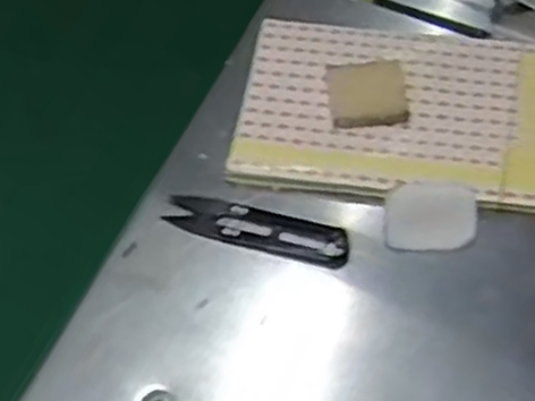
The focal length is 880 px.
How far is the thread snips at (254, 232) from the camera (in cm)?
47.5
